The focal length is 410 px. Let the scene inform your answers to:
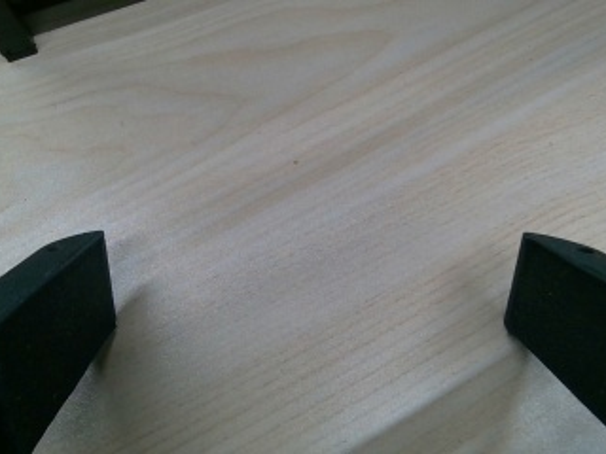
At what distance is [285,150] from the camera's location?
170 millimetres

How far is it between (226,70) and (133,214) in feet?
0.273

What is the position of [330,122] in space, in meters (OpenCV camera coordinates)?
(0.011, -0.046, 0.179)

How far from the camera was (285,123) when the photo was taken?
0.580 ft

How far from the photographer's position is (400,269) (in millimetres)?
149

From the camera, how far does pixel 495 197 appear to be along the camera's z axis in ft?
0.544

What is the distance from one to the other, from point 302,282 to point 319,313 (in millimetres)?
12

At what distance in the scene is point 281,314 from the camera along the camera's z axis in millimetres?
137

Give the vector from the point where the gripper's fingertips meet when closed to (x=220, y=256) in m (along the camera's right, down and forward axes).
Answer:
(-0.031, 0.004, 0.032)

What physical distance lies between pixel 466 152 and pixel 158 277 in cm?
13.3

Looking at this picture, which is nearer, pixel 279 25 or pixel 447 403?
pixel 447 403

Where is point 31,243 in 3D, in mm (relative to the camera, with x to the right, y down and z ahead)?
(-96, 6, 137)

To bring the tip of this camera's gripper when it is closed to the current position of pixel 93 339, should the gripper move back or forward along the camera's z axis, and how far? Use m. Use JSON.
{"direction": "back", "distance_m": 0.027}

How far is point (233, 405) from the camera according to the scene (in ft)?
0.399

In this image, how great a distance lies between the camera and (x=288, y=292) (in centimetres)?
14.1

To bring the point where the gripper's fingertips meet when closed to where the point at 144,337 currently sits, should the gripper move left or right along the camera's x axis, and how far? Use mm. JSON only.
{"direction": "left", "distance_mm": 48}

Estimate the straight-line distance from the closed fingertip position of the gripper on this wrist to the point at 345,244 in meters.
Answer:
0.041

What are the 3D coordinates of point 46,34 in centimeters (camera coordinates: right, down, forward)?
(-12.8, -9.6, 19.3)

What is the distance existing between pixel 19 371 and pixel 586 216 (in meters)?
0.186

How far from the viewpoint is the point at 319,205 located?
0.159 m

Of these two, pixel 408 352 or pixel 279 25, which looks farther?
pixel 279 25

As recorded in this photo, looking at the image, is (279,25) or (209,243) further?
(279,25)

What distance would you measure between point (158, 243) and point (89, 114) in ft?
0.236

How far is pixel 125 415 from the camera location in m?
0.115

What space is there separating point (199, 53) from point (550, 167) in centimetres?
16.3
